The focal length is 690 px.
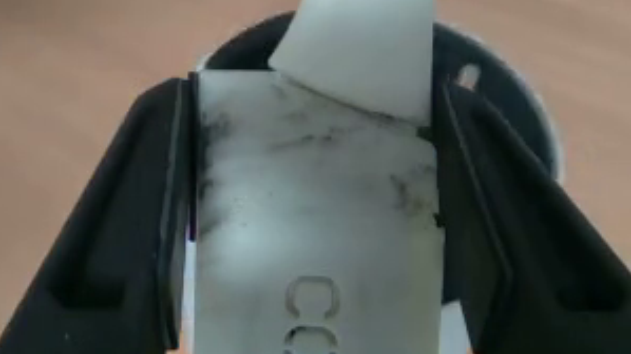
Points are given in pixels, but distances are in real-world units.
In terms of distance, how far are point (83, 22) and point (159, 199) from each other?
22.20 inches

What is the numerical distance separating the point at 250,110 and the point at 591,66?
1.815 ft

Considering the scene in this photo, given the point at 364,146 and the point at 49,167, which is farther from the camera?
the point at 49,167

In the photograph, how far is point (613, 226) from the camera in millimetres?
516

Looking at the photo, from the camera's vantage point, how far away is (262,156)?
0.125 metres

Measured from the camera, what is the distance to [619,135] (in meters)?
0.570

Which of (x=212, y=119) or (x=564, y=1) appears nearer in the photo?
(x=212, y=119)

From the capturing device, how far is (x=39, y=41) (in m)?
0.594

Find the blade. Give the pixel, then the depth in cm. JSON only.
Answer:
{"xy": [317, 215], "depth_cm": 12.6}

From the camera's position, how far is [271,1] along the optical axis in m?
0.637

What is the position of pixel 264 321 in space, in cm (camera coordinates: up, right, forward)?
(-2.6, -0.9, 12.7)

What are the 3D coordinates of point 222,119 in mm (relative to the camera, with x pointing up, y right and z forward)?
(11, -17, 126)

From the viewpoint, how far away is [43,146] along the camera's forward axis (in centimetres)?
52.4

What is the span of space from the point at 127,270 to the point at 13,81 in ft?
1.757

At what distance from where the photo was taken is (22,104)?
1.797 ft

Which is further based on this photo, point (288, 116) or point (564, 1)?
point (564, 1)

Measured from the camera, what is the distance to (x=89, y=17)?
2.024 feet

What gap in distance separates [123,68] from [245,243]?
0.492 m
